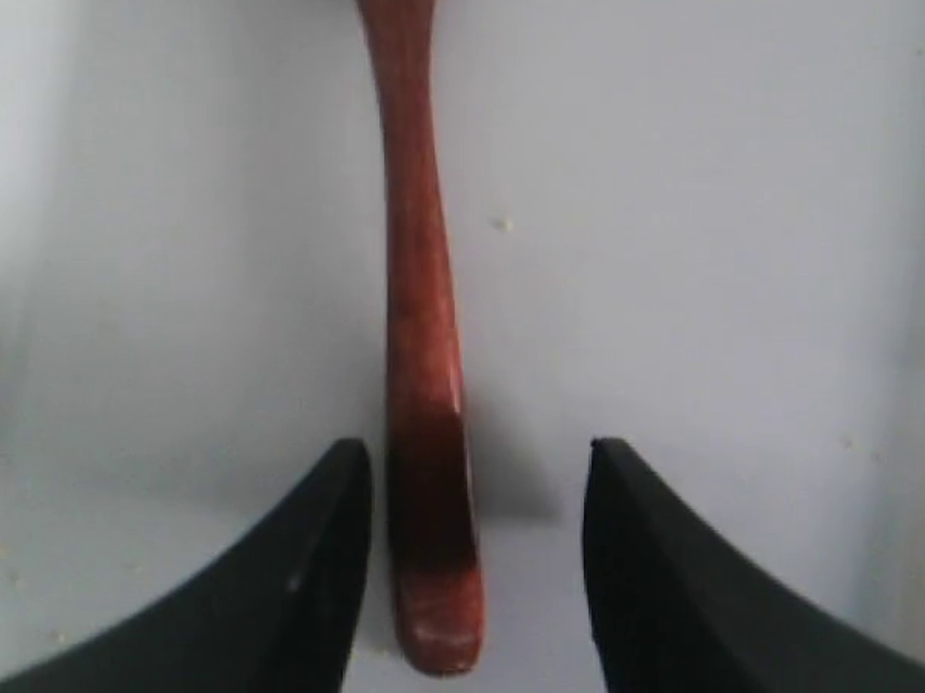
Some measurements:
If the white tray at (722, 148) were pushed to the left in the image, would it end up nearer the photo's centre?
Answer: yes
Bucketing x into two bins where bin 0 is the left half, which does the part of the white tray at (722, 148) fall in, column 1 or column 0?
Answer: column 1
